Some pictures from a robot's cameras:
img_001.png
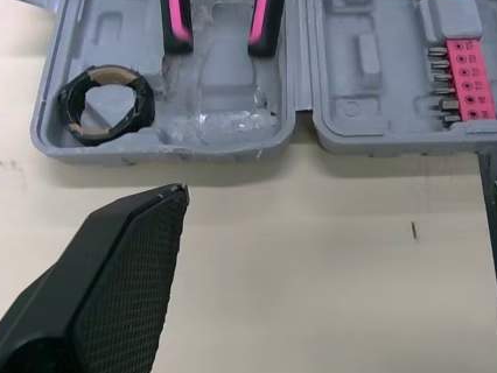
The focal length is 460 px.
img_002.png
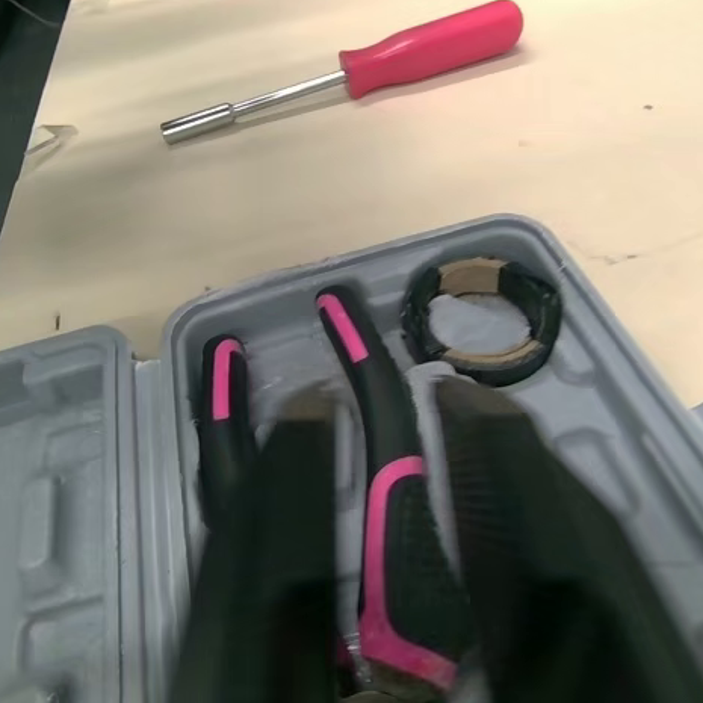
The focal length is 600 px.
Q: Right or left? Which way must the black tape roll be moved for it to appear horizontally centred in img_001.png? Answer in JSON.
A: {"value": "right"}
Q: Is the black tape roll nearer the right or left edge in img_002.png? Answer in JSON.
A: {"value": "right"}
